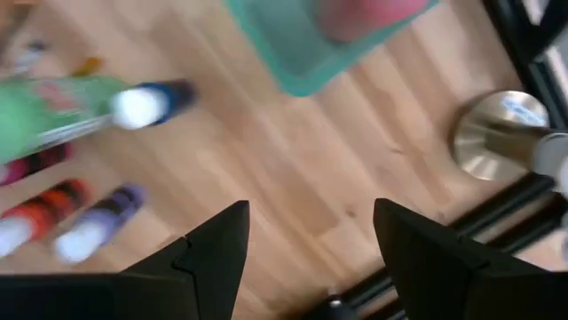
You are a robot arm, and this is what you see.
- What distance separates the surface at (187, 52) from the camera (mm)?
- 280 mm
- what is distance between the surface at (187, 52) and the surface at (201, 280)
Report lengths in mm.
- 267 mm
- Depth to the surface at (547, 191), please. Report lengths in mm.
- 329 mm
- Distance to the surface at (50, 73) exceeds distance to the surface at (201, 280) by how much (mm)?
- 219 mm
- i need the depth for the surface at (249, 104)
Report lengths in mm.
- 298 mm
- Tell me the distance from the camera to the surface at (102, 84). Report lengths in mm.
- 258 mm
